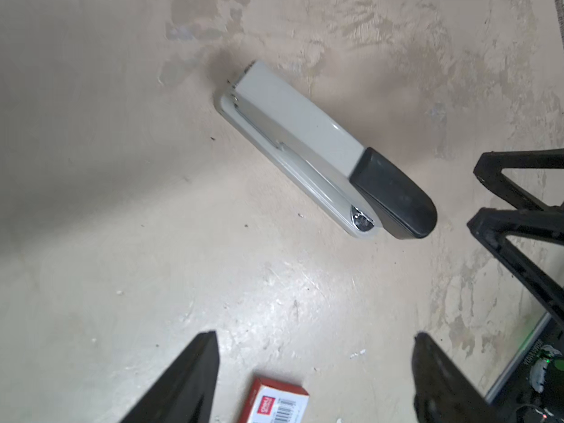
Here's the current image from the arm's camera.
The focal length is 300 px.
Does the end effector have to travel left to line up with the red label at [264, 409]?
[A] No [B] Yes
B
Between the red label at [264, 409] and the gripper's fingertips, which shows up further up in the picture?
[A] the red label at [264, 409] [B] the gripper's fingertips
B
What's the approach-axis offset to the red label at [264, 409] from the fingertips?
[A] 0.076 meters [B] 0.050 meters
B
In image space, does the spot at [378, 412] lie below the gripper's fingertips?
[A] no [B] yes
B
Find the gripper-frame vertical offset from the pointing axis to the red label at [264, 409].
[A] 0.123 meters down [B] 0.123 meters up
A
